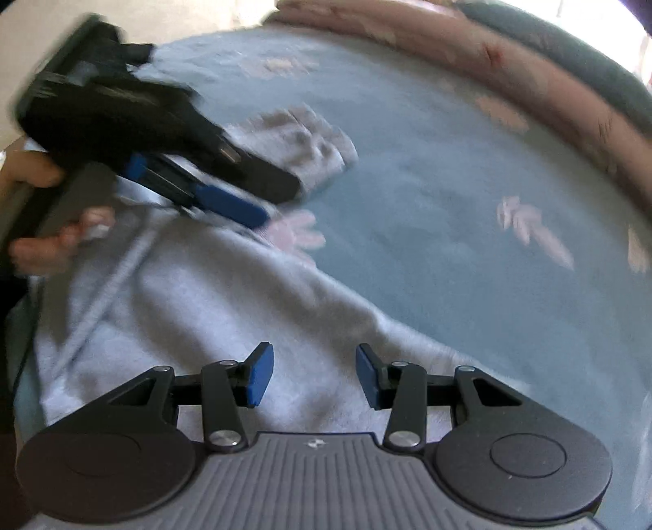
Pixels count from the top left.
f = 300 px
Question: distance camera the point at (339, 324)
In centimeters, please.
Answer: 18.8 centimeters.

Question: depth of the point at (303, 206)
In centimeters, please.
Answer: 26.8 centimeters.

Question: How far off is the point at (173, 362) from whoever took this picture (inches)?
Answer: 6.7 inches.

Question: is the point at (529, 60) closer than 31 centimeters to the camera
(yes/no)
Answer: No.

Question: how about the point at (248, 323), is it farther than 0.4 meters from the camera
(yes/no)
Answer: No.

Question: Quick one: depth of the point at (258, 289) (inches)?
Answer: 8.0 inches.

